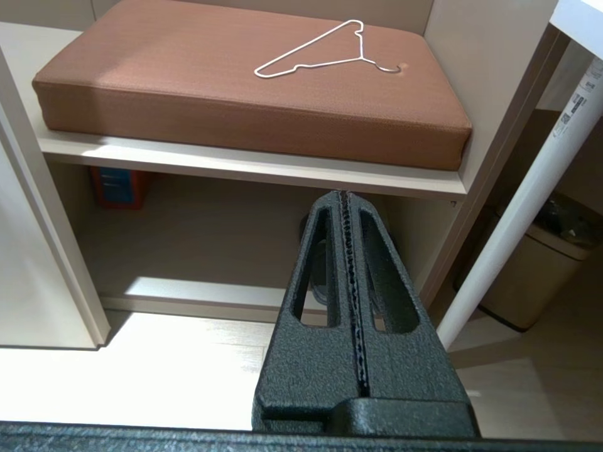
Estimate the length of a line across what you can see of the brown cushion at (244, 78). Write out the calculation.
Actual size ≈ 65.8 cm
Endpoints: (52, 59), (457, 100)
Size in pixels = √((457 − 52)² + (100 − 59)²) = 407 px
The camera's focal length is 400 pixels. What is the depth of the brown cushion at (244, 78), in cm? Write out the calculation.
Distance from the camera = focal length × actual size / size in pixels = 400 × 65.8 / 407 = 64.7 cm
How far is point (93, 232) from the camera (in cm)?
96.0
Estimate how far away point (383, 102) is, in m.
0.64
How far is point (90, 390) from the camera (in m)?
0.76
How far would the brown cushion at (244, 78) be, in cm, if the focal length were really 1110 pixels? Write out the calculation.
Distance from the camera = focal length × actual size / size in pixels = 1110 × 65.8 / 407 = 179.5 cm
